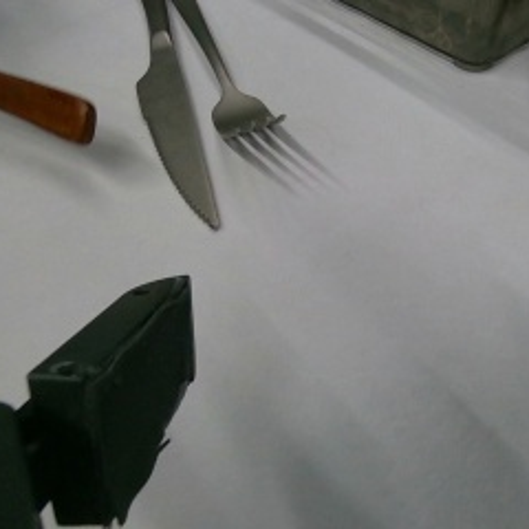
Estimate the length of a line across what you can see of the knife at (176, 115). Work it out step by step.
Physical span ≈ 1.8 cm
Opposite edges: (149, 122), (192, 111)
Span in the image = √((192 − 149)² + (122 − 111)²) = 44 px
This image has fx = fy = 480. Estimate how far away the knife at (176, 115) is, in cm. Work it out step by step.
Depth = focal length × physical span ÷ span in the image = 480 × 1.8 ÷ 44 = 19.6 cm
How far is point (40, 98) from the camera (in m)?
0.186
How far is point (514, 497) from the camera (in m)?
0.112
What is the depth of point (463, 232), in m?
0.160
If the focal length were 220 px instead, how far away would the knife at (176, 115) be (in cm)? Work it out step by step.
Depth = focal length × physical span ÷ span in the image = 220 × 1.8 ÷ 44 = 9.0 cm
